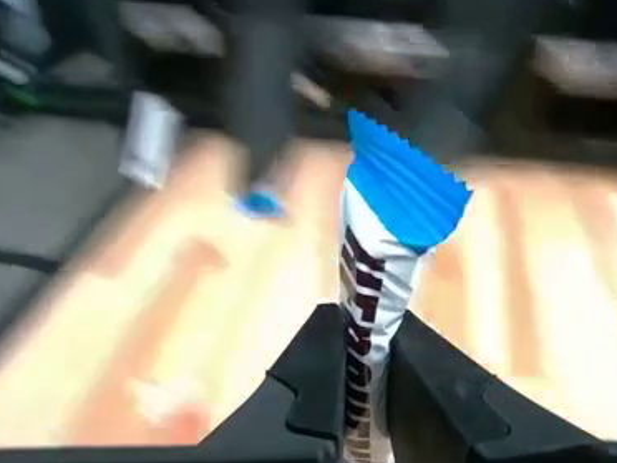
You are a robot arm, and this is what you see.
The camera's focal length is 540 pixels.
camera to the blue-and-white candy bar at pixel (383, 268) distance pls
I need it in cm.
8.6 centimetres

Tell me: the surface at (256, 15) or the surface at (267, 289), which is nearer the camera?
the surface at (256, 15)

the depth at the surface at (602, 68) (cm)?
15.3 centimetres

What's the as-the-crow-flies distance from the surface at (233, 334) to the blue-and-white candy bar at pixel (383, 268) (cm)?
26.3 centimetres

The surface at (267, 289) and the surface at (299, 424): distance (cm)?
31.1 centimetres

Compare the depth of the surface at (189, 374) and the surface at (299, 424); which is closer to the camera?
the surface at (299, 424)

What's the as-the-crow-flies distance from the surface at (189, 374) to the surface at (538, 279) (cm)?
25.0 centimetres

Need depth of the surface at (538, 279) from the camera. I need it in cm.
38.3 centimetres

